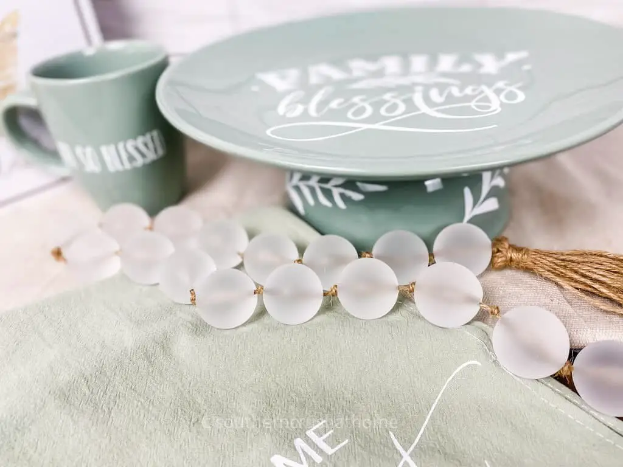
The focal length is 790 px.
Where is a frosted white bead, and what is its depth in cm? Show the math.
Pixel: (530, 342)
Opposite edges: (496, 323), (566, 360)
Size in pixels = √((566 - 496)² + (360 - 323)²) = 79 px
Actual size ≈ 2.6 cm
Distance from the camera = focal length × actual size / size in pixels = 790 × 2.6 / 79 = 26.0 cm
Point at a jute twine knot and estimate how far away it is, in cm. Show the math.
Pixel: (508, 255)
Opposite edges: (492, 250), (529, 259)
Size in pixels = √((529 - 492)² + (259 - 250)²) = 38 px
Actual size ≈ 1.4 cm
Distance from the camera = focal length × actual size / size in pixels = 790 × 1.4 / 38 = 29.1 cm
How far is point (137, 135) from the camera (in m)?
0.34
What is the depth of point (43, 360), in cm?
26.8
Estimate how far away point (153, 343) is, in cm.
27.2
